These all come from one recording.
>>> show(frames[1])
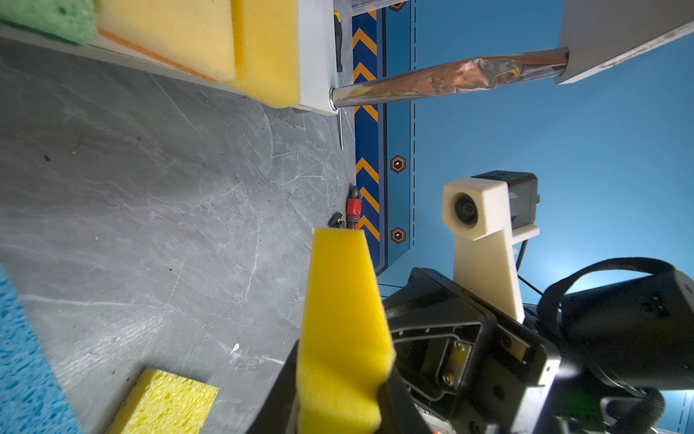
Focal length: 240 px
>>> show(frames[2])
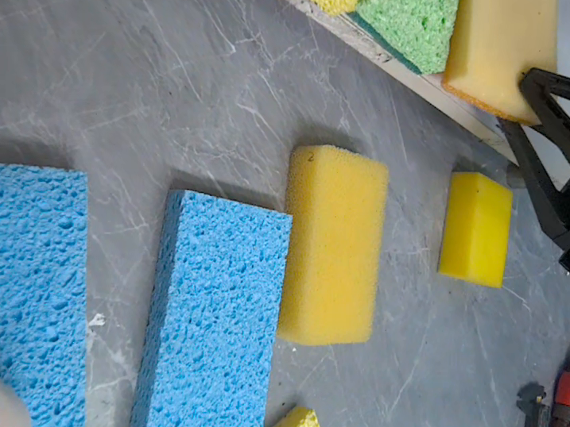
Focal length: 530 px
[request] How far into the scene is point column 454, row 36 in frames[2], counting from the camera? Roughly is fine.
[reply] 12 inches.
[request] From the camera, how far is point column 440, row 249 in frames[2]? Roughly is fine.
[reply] 18 inches.
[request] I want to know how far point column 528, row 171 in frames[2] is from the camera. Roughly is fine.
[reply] 13 inches.
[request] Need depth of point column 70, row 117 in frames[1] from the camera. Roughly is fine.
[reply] 6 inches.
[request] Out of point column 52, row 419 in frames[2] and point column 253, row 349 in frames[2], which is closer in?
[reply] Point column 52, row 419 in frames[2].
